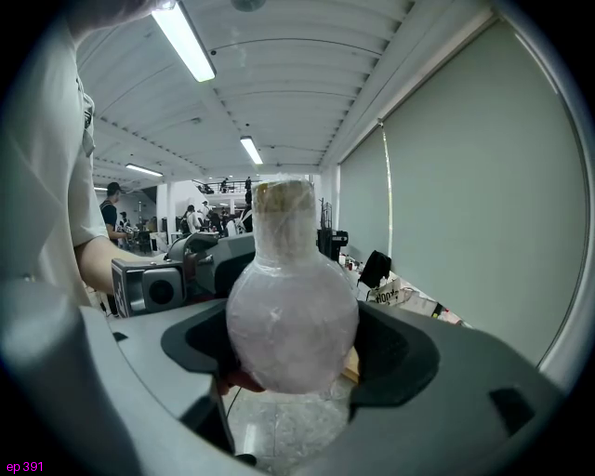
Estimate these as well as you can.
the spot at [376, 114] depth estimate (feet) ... 4.5
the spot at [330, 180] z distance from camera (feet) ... 11.9
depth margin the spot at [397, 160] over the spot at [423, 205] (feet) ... 0.9
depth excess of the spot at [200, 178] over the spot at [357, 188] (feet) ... 6.4
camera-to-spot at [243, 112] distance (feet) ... 5.8
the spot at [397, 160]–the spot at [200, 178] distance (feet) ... 19.0
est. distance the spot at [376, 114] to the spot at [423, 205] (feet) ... 4.4
